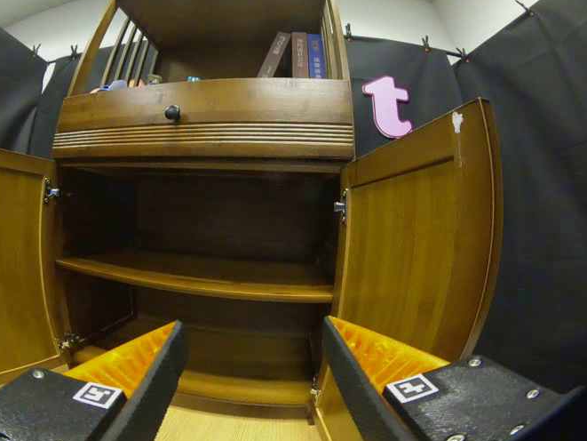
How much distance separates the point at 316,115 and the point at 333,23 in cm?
28.6

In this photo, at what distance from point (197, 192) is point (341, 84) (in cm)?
54.1

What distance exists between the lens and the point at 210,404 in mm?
484

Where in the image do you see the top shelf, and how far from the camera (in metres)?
(212, 54), 0.759 metres

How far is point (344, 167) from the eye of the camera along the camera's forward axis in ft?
1.35

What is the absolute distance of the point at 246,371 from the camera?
60.3 centimetres

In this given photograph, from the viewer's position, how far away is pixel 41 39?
3.150 feet

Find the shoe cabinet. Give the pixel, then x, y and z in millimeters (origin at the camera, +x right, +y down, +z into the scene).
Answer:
(203, 219), at (-257, -1, 786)

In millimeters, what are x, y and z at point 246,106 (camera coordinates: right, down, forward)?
(-70, -202, 404)

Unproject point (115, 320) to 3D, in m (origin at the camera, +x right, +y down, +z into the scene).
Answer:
(-0.492, 0.347, 0.652)

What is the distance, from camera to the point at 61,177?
16.21 inches

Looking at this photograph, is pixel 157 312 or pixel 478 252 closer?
pixel 478 252

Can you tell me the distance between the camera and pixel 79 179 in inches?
18.59

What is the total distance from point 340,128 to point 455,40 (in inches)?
82.90

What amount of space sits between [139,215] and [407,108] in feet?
3.44

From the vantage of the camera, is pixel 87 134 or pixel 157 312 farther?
pixel 157 312

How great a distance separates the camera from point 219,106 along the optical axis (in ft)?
1.32

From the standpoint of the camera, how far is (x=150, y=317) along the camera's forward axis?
0.80 m

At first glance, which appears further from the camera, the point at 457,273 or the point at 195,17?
the point at 195,17
